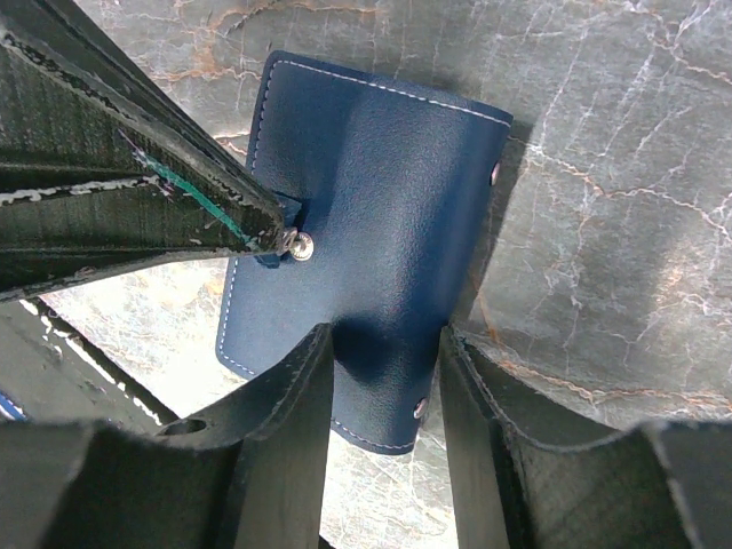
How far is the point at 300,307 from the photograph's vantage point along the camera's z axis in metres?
0.156

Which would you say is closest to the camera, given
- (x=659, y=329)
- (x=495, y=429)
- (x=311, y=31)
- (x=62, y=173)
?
(x=495, y=429)

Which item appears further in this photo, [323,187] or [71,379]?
[71,379]

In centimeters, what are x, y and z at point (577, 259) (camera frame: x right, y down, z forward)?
(5.8, -0.4, 13.3)

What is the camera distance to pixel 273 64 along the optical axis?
5.78 inches

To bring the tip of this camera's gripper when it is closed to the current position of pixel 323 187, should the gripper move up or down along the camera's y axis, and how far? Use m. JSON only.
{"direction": "up", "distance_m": 0.043}

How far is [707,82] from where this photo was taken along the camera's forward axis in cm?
11.3

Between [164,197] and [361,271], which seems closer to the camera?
[164,197]

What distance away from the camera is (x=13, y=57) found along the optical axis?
8.9 centimetres

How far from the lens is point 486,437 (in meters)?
0.070

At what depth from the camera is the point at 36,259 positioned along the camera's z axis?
11.2 centimetres

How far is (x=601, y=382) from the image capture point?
13.5 cm

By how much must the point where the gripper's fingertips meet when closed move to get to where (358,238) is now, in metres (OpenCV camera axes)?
(-0.008, -0.028, -0.007)

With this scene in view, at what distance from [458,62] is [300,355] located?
3.63 inches

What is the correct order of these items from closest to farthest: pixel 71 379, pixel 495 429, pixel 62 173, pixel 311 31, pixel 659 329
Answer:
pixel 495 429, pixel 62 173, pixel 659 329, pixel 311 31, pixel 71 379

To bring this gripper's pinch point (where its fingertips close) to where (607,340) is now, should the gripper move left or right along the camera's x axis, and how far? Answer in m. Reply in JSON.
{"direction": "right", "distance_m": 0.060}

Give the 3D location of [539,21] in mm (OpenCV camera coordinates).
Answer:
(46, -67, 128)

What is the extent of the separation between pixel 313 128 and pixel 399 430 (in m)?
0.092

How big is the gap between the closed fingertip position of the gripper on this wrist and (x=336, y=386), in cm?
2.4

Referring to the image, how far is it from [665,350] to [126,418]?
0.713 ft

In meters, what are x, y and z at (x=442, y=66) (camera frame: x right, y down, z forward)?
(0.022, -0.060, 0.141)

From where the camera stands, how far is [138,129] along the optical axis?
0.101 meters

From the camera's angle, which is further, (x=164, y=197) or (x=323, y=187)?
(x=323, y=187)

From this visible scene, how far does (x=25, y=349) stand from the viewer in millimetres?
253

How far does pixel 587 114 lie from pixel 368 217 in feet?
0.210

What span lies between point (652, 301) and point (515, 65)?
0.073 metres

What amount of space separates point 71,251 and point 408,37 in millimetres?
106
